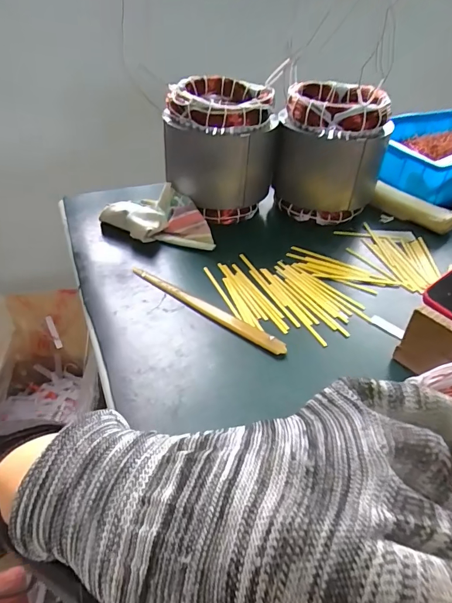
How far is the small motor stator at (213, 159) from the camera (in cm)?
57.8
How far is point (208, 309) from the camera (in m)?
0.449
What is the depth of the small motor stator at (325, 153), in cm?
59.2
